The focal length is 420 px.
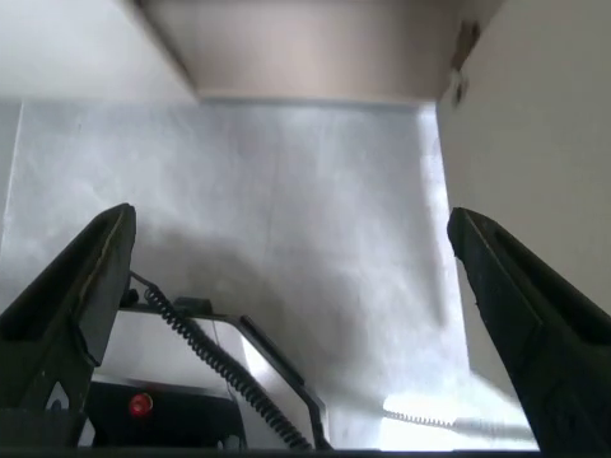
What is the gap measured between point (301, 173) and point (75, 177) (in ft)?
1.452

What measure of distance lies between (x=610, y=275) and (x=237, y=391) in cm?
38.5

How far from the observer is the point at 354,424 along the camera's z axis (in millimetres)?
702

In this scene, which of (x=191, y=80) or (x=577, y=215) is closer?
(x=577, y=215)

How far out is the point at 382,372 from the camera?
2.307 feet

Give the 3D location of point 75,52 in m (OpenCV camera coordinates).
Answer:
(-0.290, -0.223, 0.497)

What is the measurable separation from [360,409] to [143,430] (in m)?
0.358

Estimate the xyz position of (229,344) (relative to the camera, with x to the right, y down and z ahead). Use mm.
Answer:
(-92, 140, 499)

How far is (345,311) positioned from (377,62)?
0.396 metres

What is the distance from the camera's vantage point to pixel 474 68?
45.7 centimetres

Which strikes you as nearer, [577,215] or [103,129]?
[577,215]

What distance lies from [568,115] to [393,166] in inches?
17.29

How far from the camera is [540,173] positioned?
1.087ft

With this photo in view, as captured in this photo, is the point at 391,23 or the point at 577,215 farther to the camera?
the point at 391,23

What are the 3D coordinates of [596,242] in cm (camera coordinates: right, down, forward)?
(17.5, 0.8, 27.0)

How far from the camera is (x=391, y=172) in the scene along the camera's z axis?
2.378 feet

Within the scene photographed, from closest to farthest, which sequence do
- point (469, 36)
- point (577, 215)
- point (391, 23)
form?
point (577, 215)
point (469, 36)
point (391, 23)

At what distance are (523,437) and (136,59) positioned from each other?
791mm

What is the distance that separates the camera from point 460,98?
508 millimetres

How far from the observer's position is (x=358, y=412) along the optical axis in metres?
0.703

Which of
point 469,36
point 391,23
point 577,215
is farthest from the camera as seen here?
point 391,23

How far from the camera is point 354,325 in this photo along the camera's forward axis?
71.2cm

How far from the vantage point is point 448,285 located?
2.302 feet
